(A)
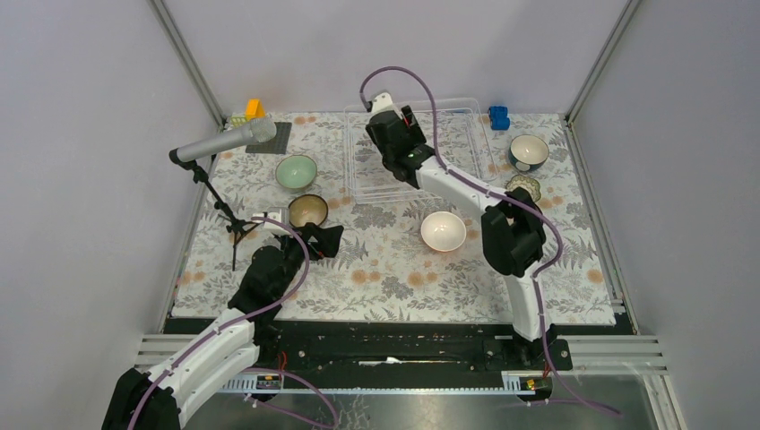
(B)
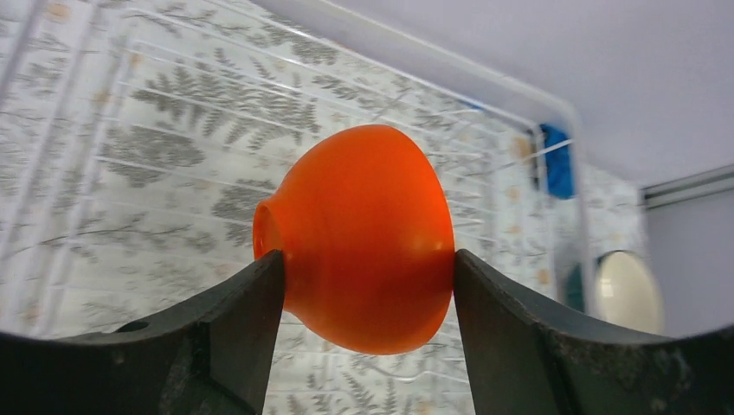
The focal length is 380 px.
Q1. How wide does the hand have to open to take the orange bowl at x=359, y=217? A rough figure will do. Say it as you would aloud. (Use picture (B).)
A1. Sixty-nine millimetres.

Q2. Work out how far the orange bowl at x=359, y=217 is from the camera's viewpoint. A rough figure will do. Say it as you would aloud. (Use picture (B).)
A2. One hundred twenty-nine millimetres.

